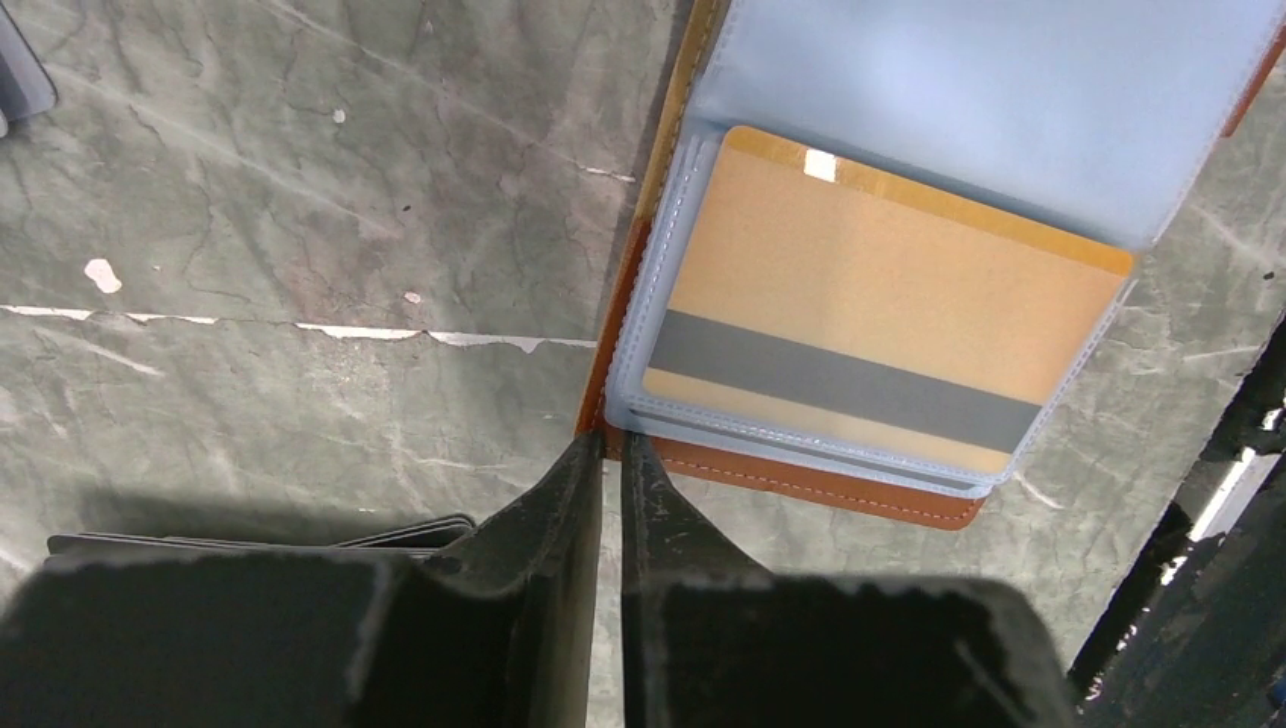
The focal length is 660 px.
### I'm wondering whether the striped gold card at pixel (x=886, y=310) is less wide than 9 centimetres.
Yes.

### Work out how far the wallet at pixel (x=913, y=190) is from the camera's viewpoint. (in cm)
Roughly 11.8 centimetres.

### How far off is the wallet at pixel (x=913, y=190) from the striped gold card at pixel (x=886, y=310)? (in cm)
Roughly 2.3 centimetres.

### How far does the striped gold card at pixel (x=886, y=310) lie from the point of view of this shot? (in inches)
Roughly 5.1 inches.

